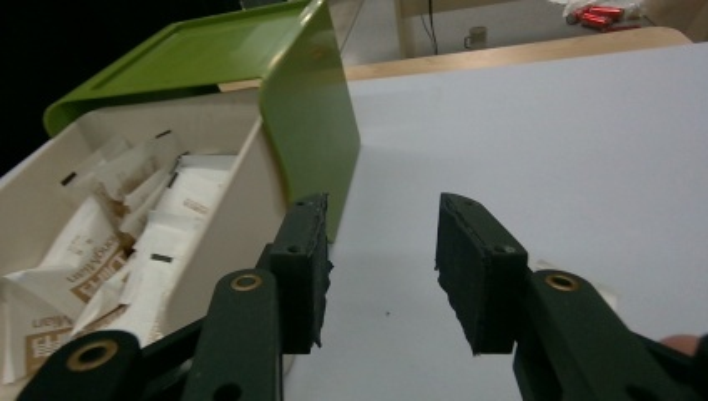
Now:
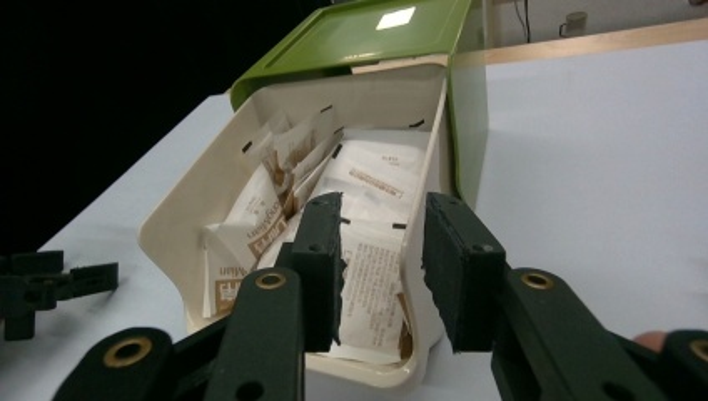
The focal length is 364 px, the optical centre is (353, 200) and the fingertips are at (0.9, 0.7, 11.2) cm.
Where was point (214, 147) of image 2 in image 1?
[18, 183]
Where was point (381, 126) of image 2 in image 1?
[226, 150]
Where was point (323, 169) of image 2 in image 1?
[156, 201]
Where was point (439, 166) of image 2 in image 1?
[271, 189]
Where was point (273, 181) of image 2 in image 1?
[108, 213]
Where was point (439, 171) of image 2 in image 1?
[272, 194]
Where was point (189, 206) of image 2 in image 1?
out of view
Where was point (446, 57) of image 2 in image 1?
[262, 83]
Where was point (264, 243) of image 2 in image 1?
[94, 285]
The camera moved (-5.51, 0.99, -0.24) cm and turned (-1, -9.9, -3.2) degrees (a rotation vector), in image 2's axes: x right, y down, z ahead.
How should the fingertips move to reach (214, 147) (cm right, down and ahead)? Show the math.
Same point in image 1: (18, 183)
Lens distortion: small
With the camera's turn undone = (18, 183) rotated by (1, 9.9, 3.2) degrees = (120, 164)
Shift in x = 120 - 214 = -94 px
Pixels from centre = 120 - 353 = -233 px
Depth = (focal length · move right - pixels from centre · move ahead) / shift = (364 · (-5.51) - (-233) · (-0.24)) / (-94) = (-2005.64 - 55.92) / (-94) = -2061.56 / (-94) = 21.9 cm
Right of the camera = (x - centre x) · depth / focal length = (214 - 353) · 21.9 / 364 = -8.4 cm
Down from the camera = (y - centre y) · depth / focal length = (147 - 200) · 21.9 / 364 = -3.2 cm
Offset = (right, down, depth) - fingertips = (-8.4, -3.2, 21.9) - (0.9, 0.7, 11.2) = (-9.3, -3.9, 10.7) cm
Between the fingers? no
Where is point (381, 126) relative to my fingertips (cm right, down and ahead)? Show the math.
Same point in image 1: (226, 150)
Lens distortion: small
With the camera's turn undone = (226, 150) rotated by (1, 9.9, 3.2) degrees = (296, 141)
Shift in x = 296 - 381 = -85 px
Pixels from centre = 296 - 353 = -57 px
Depth = (focal length · move right - pixels from centre · move ahead) / shift = (364 · (-5.51) - (-57) · (-0.24)) / (-85) = (-2005.64 - 13.68) / (-85) = -2019.32 / (-85) = 23.8 cm
Right of the camera = (x - centre x) · depth / focal length = (381 - 353) · 23.8 / 364 = 1.8 cm
Down from the camera = (y - centre y) · depth / focal length = (126 - 200) · 23.8 / 364 = -4.8 cm
Offset = (right, down, depth) - fingertips = (1.8, -4.8, 23.8) - (0.9, 0.7, 11.2) = (0.9, -5.5, 12.6) cm
Between the fingers? no
